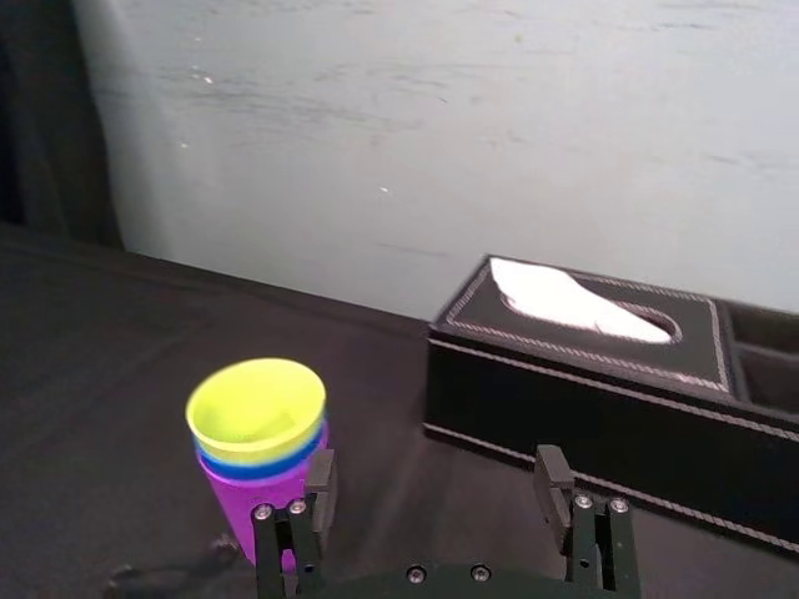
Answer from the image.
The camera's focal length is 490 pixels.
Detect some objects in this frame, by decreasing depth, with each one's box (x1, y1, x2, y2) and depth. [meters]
- white tissue: [491, 258, 670, 343]; 0.326 m
- yellow plastic cup: [186, 358, 326, 464]; 0.266 m
- black leather tissue box: [424, 257, 799, 553]; 0.261 m
- purple plastic cup: [196, 428, 328, 572]; 0.229 m

